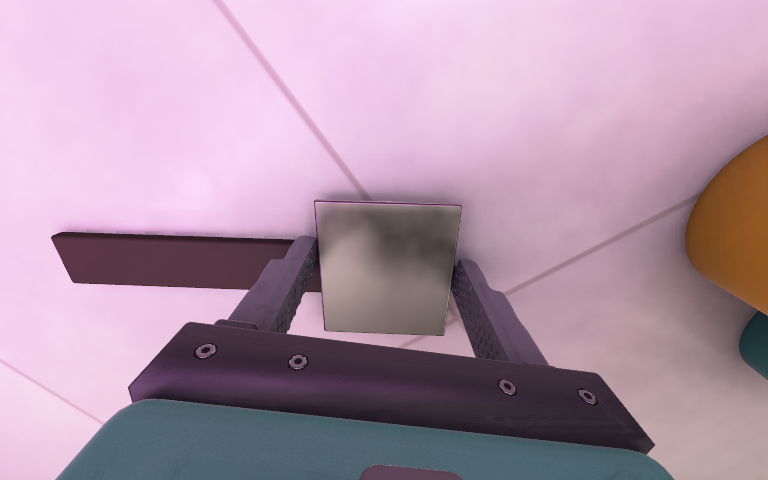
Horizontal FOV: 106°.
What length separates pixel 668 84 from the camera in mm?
129

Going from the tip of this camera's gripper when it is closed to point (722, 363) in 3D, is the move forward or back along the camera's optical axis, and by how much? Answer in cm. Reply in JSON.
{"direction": "forward", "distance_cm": 3.0}

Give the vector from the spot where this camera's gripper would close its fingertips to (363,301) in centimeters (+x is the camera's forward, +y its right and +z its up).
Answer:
(0.6, -1.3, -2.3)

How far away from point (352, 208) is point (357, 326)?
0.076 metres

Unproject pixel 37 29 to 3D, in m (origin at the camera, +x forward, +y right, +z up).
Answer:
(0.129, -0.154, 0.093)

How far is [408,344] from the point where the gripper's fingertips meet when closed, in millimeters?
68

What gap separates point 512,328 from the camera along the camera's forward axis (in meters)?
0.112

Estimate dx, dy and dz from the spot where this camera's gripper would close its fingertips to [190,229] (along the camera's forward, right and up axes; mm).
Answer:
(3, -112, 19)

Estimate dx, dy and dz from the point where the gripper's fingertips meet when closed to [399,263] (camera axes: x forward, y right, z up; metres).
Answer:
(-0.005, 0.007, 0.000)

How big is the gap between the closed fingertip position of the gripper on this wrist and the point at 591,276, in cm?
12.1

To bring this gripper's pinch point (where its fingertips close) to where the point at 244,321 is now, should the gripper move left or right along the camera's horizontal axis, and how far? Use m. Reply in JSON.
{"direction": "left", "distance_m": 0.046}

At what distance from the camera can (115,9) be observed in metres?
0.125

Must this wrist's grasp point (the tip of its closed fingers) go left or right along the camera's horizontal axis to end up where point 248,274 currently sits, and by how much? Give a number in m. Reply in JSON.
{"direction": "left", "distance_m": 0.080}

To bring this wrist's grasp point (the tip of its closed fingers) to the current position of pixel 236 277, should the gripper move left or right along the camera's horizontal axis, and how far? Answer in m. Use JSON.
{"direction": "left", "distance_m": 0.087}

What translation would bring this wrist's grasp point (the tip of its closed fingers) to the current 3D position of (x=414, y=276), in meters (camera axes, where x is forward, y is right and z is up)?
(-0.002, 0.016, -0.007)

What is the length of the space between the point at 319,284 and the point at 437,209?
8.0cm

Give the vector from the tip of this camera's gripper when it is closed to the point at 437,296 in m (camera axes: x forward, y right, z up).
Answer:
(0.003, 0.029, -0.019)

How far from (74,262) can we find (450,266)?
0.711ft

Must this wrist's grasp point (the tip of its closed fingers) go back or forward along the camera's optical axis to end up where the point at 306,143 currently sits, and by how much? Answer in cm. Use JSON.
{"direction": "back", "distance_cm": 1.9}

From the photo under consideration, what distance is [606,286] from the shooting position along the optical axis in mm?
173
